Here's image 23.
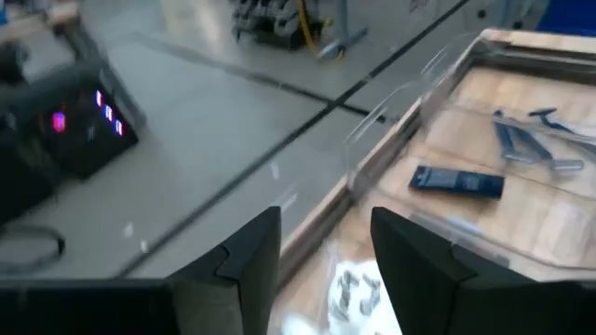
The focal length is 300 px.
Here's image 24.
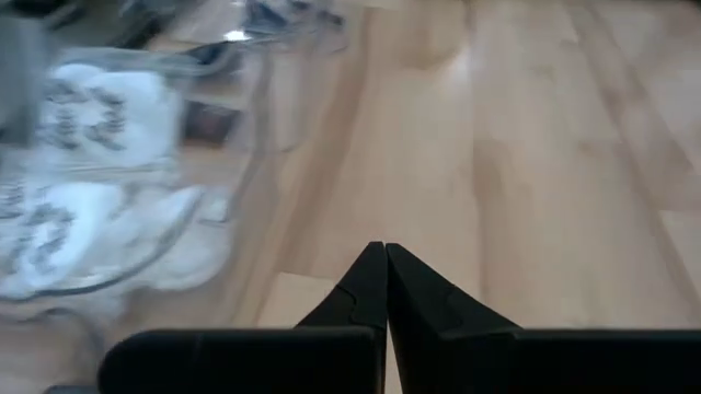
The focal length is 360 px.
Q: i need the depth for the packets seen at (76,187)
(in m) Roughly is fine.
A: 0.2 meters
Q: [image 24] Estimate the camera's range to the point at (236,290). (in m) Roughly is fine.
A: 0.2 meters
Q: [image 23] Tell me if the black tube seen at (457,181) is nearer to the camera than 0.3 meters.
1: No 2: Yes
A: 1
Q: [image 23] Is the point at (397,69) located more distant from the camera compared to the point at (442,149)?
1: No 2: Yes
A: 2
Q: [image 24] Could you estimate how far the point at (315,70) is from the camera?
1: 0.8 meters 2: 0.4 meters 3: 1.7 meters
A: 2
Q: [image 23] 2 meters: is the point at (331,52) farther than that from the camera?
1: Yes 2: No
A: 1
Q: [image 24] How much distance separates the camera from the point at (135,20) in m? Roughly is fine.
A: 0.4 meters
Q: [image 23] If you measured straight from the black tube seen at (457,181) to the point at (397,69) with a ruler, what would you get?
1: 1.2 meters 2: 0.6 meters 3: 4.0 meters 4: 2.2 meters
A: 4
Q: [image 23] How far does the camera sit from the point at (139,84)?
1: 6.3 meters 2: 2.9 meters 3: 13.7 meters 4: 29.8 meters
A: 2
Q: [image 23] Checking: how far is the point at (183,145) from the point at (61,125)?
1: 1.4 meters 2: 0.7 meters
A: 2
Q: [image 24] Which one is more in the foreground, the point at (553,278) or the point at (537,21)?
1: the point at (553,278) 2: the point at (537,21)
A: 1
